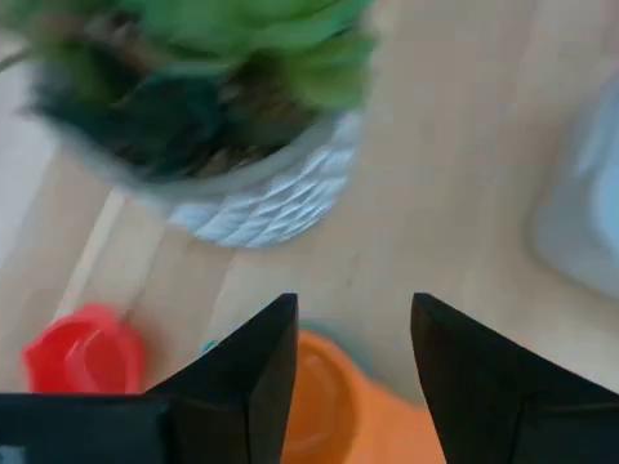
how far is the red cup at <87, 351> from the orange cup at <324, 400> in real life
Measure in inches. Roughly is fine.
6 inches
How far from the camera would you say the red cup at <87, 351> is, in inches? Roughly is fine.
10 inches
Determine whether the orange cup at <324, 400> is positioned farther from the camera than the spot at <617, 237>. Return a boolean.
False
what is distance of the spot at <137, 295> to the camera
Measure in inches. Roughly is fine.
10 inches
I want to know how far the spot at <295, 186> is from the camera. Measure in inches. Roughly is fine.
7 inches
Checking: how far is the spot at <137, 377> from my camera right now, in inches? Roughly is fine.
9 inches
